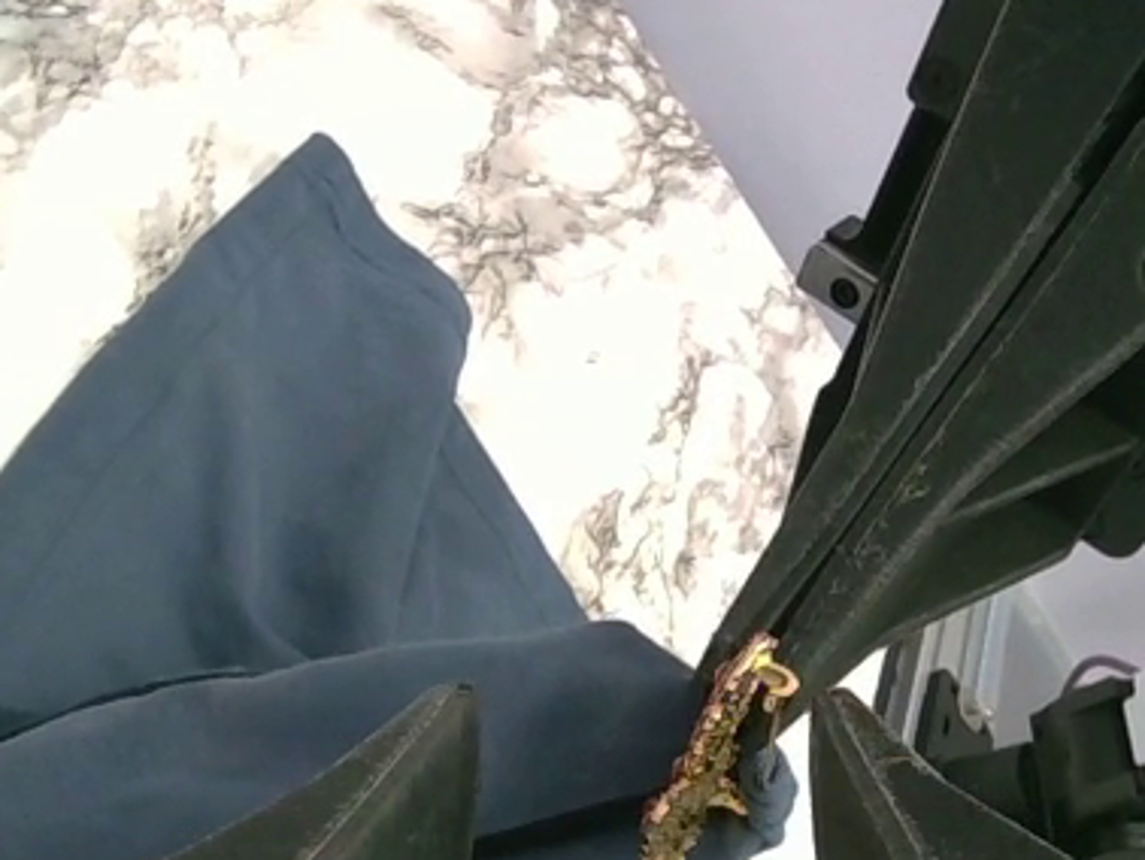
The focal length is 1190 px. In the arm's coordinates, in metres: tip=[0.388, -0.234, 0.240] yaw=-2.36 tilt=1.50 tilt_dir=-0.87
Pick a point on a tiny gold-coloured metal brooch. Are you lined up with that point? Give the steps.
Tiny gold-coloured metal brooch: at (701, 788)
Where the gripper would land if it went straight down: (505, 765)
Error right in the image ≈ 0.011 m
Error up in the image ≈ -0.008 m
Image right, in the arm's axes = (cos(yaw), sin(yaw)) = (cos(-2.36), sin(-2.36)) = (-0.710, -0.704)
Image up, in the arm's axes = (-sin(yaw), cos(yaw)) = (0.704, -0.710)
Move = error right × image right + error up × image up = 0.011 × (-0.710, -0.704) + (-0.008) × (0.704, -0.710) = (-0.013, -0.002) m
Target = tip + move = (0.388, -0.234) + (-0.013, -0.002) = (0.375, -0.236) m
Distance to move = √((-0.013)² + (-0.002)²) = 0.013 m
Lined up (within 0.02 m)? 0.013 < 0.02, so yes
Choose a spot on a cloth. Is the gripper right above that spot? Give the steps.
Cloth: at (255, 534)
Where the gripper would land if it went straight down: (505, 765)
Error right in the image ≈ 0.040 m (measured parallel to the ground, though from here the point appears left of the landing spot)
Error up in the image ≈ 0.140 m
Image right, in the arm's axes = (cos(yaw), sin(yaw)) = (cos(-2.36), sin(-2.36)) = (-0.710, -0.704)
Image up, in the arm's axes = (-sin(yaw), cos(yaw)) = (0.704, -0.710)
Move = error right × image right + error up × image up = 0.040 × (-0.710, -0.704) + 0.140 × (0.704, -0.710) = (0.070, -0.128) m
Target = tip + move = (0.388, -0.234) + (0.070, -0.128) = (0.458, -0.362) m
Distance to move = √(0.070² + (-0.128)²) = 0.146 m
Lined up (within 0.02 m)? 0.146 ≥ 0.02, so no
